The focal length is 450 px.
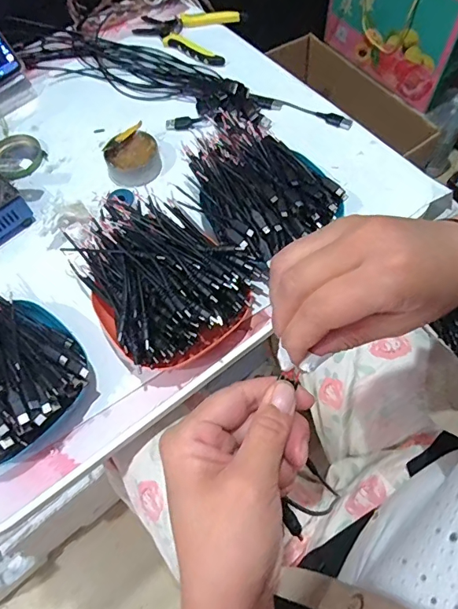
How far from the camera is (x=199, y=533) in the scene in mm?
207

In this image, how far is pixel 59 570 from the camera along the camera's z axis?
2.668ft

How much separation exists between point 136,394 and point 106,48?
1.675ft

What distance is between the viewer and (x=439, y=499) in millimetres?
275

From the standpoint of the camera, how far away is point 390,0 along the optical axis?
844mm

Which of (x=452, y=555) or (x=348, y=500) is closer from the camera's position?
(x=452, y=555)

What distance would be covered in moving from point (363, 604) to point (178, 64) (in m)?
0.65

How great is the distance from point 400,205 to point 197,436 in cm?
38.3

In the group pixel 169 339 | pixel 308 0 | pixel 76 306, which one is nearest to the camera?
pixel 169 339

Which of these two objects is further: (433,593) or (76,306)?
(76,306)

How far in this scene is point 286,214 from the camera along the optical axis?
0.43 meters

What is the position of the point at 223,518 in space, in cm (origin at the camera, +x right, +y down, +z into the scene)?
(-0.2, 9.7, 20.5)

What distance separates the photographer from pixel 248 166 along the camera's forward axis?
471 mm

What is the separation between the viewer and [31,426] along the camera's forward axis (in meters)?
0.36

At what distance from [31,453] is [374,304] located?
33.6 cm

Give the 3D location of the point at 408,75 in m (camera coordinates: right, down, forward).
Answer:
(0.372, -0.475, 0.914)

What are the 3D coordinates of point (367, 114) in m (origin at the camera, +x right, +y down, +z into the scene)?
(0.267, -0.367, 0.856)

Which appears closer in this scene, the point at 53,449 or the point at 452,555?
the point at 452,555

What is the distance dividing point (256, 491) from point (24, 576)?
31.65 inches

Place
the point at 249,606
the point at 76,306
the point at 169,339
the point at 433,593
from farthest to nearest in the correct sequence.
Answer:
the point at 76,306 → the point at 169,339 → the point at 433,593 → the point at 249,606

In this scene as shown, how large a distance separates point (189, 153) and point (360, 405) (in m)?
0.33

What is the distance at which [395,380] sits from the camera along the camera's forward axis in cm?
47.4

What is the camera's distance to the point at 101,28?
2.224ft
